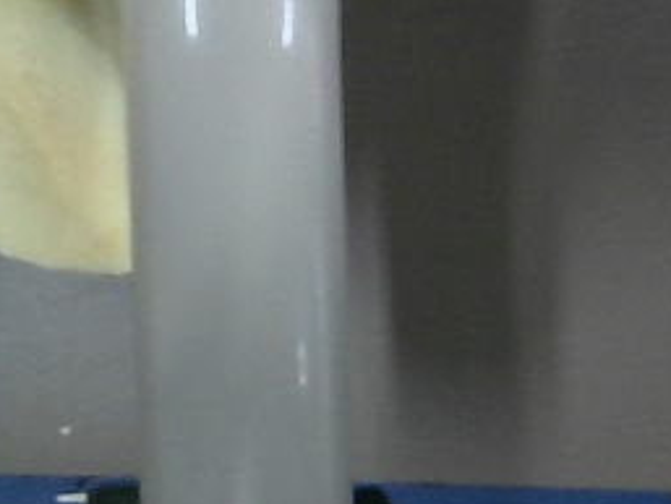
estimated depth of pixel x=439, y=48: 18.5 centimetres
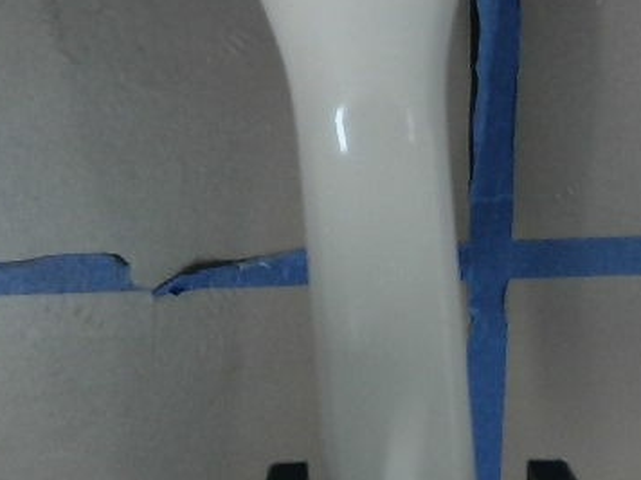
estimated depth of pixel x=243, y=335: 20.3 centimetres
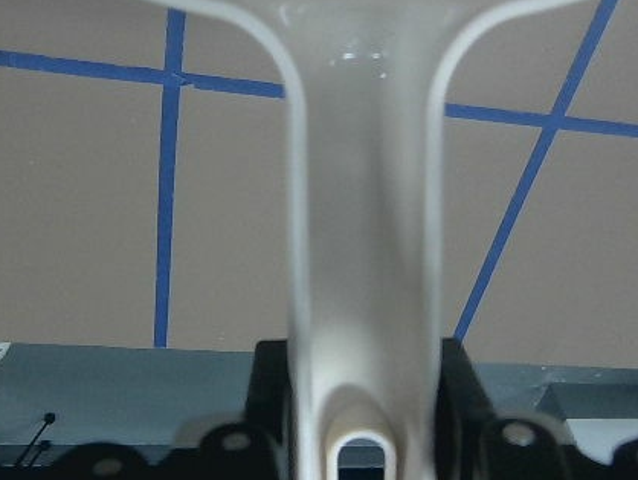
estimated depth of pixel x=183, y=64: 39.8 centimetres
